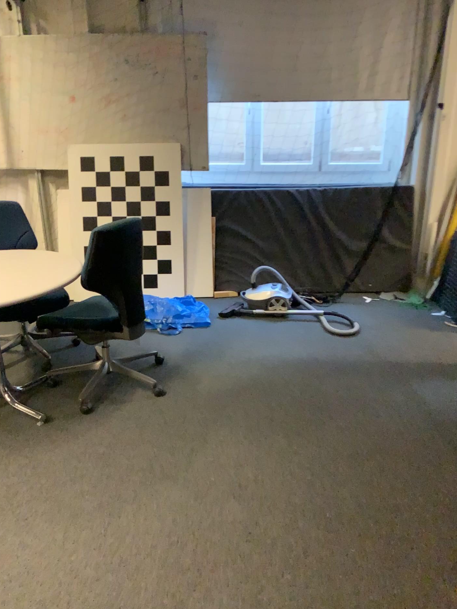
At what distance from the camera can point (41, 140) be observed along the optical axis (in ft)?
14.0

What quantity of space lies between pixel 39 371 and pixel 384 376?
206 cm

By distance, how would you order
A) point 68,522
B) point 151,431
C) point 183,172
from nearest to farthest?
point 68,522, point 151,431, point 183,172

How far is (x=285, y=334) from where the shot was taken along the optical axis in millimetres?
3626

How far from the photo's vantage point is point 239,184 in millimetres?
4473

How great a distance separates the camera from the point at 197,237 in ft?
14.2

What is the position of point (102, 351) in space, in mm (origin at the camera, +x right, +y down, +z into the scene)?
(-744, 280, 3056)

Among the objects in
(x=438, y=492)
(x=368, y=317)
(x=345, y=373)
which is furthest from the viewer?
(x=368, y=317)

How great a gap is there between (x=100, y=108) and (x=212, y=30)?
3.51 feet

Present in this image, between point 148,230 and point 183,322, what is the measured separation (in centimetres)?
94

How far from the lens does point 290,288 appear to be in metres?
4.39

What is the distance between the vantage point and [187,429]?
8.39 feet

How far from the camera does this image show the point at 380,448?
7.82ft

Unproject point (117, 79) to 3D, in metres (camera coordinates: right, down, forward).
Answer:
(-0.88, -1.78, 4.05)

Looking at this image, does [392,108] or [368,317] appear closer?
[368,317]

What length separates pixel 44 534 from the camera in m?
1.92

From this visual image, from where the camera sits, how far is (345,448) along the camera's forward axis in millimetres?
2389

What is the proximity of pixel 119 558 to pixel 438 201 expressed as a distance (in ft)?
11.7

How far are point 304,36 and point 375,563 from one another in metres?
3.68

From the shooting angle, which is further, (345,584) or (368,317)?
(368,317)

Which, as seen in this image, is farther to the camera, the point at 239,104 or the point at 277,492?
the point at 239,104

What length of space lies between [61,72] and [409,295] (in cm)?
336

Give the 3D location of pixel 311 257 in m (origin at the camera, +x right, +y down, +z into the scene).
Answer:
(0.71, -0.41, 4.40)
